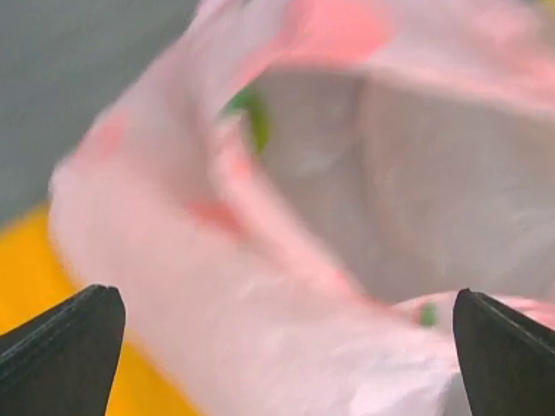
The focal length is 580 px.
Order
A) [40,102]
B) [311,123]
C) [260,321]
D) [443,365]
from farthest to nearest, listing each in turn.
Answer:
[40,102]
[311,123]
[260,321]
[443,365]

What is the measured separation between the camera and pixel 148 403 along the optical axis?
49.3 centimetres

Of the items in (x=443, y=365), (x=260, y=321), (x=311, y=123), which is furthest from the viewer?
(x=311, y=123)

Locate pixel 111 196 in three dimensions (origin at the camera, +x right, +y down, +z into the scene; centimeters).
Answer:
(-10.2, -0.7, 35.8)

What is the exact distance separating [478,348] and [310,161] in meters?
0.365

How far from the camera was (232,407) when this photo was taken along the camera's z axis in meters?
0.327

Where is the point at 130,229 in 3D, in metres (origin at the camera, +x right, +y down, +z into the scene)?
(-0.089, 0.014, 0.352)

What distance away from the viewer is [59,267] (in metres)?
0.513

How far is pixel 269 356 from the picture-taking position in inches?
12.41

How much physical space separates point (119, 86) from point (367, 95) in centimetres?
22.5

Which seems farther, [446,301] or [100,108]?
[100,108]

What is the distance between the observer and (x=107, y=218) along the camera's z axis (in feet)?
1.181

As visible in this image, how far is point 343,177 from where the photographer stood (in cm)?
47.6

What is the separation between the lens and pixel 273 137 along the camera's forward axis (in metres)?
0.495

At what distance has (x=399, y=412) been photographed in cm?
29.5

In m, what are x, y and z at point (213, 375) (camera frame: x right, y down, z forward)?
(-0.037, 0.098, 0.331)

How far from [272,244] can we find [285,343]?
0.055 metres

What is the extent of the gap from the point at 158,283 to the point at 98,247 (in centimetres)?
5.0

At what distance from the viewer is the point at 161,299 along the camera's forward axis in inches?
13.60

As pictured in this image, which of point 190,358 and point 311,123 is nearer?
point 190,358

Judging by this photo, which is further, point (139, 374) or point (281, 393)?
point (139, 374)

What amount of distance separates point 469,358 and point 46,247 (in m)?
0.458

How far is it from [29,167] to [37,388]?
48.0cm
